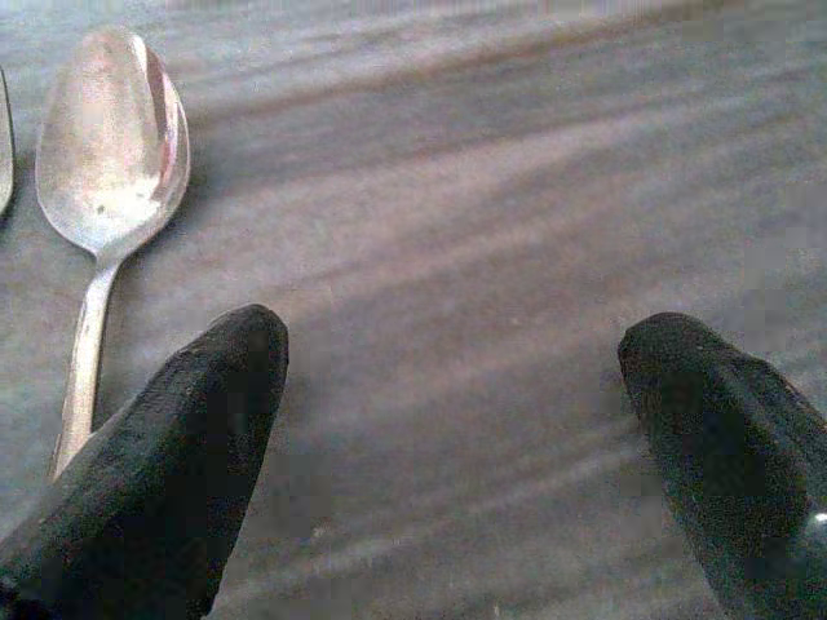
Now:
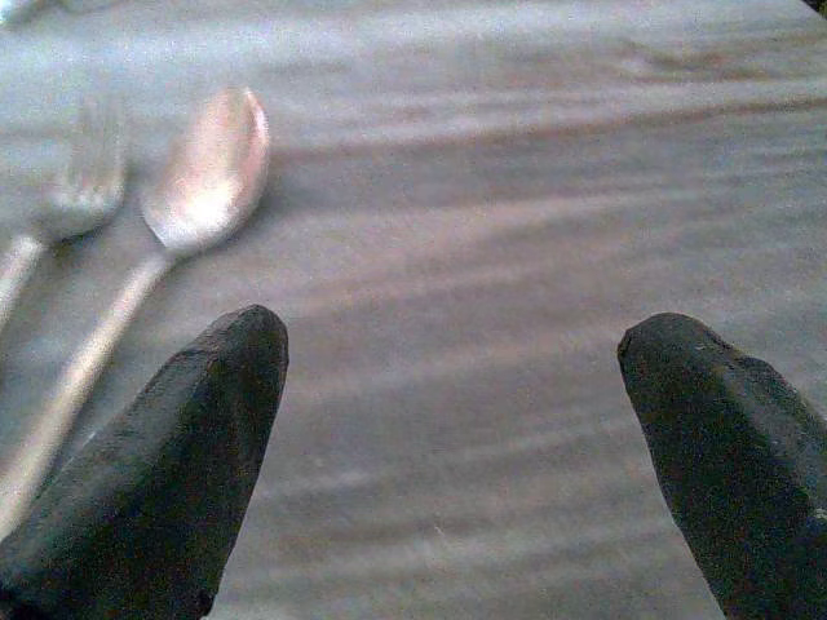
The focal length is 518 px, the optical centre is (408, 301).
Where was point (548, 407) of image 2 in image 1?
[610, 410]
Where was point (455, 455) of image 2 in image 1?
[501, 496]
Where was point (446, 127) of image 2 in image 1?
[420, 50]
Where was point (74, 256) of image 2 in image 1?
out of view
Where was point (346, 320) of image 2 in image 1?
[331, 326]
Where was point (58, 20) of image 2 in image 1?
out of view
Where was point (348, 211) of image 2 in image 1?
[312, 175]
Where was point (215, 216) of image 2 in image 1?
[138, 205]
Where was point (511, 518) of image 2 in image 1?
[587, 575]
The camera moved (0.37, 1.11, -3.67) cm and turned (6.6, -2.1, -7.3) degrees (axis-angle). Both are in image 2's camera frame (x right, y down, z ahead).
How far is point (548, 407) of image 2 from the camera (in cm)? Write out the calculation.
In image 1: (610, 410)
Lens distortion: small
Corrected for the turn = (610, 410) rotated by (-6.6, 2.1, 7.3) degrees = (619, 504)
Disparity in y = 504 - 407 = 97 px
Pixels from centre = 504 - 301 = 203 px
Depth = (focal length × move down - pixels from centre × move ahead) / disparity = (518 × 1.11 - 203 × (-3.67)) / 97 = (574.98 - (-745.01)) / 97 = 1319.99 / 97 = 13.6 cm
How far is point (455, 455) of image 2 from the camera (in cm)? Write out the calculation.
In image 1: (501, 496)
Lens distortion: small
Corrected for the turn = (501, 496) rotated by (-6.6, 2.1, 7.3) degrees = (495, 581)
Disparity in y = 581 - 455 = 126 px
Pixels from centre = 581 - 301 = 280 px
Depth = (focal length × move down - pixels from centre × move ahead) / disparity = (518 × 1.11 - 280 × (-3.67)) / 126 = (574.98 - (-1027.6)) / 126 = 1602.58 / 126 = 12.7 cm
